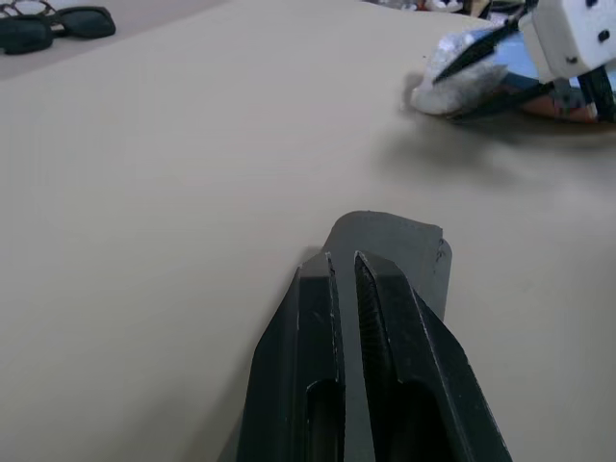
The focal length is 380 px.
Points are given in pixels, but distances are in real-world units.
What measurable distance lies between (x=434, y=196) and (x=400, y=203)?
0.03 m

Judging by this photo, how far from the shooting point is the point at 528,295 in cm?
19.5

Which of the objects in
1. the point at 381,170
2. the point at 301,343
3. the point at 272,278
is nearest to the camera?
the point at 301,343

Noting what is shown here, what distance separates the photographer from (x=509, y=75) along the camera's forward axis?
0.32 m

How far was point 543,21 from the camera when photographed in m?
0.23

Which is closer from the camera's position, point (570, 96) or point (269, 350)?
point (269, 350)

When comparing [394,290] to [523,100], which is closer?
[394,290]

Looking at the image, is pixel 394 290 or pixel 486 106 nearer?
pixel 394 290

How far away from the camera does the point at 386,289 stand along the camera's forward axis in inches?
2.91

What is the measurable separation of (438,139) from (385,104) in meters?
0.07

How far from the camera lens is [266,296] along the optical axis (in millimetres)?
189

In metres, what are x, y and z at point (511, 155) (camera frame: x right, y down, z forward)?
(0.155, -0.059, 0.288)

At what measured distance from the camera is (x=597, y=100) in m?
0.26

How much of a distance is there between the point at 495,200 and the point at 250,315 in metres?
0.17

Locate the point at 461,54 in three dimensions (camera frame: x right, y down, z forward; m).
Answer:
(0.123, -0.143, 0.304)

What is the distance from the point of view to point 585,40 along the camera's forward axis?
0.741 ft

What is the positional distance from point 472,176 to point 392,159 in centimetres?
5.7

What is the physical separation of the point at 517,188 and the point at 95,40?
0.50 metres

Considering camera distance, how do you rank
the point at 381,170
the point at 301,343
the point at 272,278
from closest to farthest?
1. the point at 301,343
2. the point at 272,278
3. the point at 381,170

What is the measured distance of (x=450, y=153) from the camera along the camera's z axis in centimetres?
28.9

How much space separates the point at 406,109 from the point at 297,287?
30.5 cm

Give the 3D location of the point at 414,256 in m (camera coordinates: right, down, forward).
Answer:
(0.051, 0.011, 0.183)

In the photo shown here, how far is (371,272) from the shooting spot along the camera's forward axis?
8.0cm
